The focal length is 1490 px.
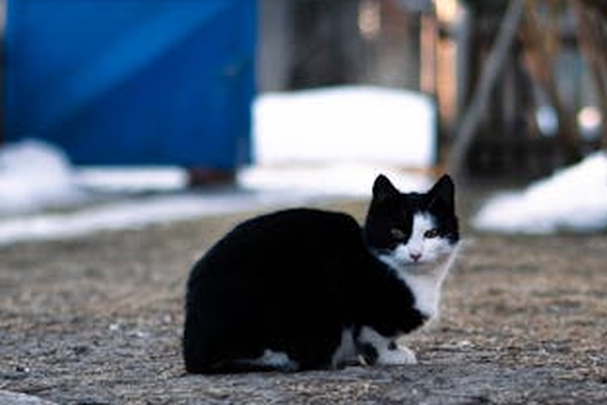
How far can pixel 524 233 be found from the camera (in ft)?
32.3

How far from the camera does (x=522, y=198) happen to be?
1112 cm

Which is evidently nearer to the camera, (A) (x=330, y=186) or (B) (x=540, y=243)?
(B) (x=540, y=243)

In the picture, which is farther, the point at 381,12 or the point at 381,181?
the point at 381,12

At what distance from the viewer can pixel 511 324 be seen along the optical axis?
18.5ft

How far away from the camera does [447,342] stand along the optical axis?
17.0ft

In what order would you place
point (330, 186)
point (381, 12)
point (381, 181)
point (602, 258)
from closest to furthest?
point (381, 181) < point (602, 258) < point (330, 186) < point (381, 12)

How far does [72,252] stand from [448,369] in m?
4.55

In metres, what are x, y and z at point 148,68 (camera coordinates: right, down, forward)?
(-1.70, -1.46, 16.42)

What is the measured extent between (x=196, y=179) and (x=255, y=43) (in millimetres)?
1637

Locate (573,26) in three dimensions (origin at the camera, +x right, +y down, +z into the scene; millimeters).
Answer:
(3051, -1993, 16996)

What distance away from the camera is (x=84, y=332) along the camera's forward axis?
5.46 m

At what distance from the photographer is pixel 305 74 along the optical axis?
34801 millimetres

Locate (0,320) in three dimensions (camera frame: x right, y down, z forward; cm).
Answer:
(-117, 46, 574)

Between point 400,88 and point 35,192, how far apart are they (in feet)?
71.0

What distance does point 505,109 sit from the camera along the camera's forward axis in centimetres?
1635

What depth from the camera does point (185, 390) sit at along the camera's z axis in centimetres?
414

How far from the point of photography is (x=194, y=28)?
16.5 m

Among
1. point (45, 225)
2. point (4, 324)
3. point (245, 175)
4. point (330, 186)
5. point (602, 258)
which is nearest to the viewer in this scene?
point (4, 324)

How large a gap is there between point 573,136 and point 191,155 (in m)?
4.96

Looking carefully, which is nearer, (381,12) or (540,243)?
(540,243)

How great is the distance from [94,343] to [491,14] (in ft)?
39.9

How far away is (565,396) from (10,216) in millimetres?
8161
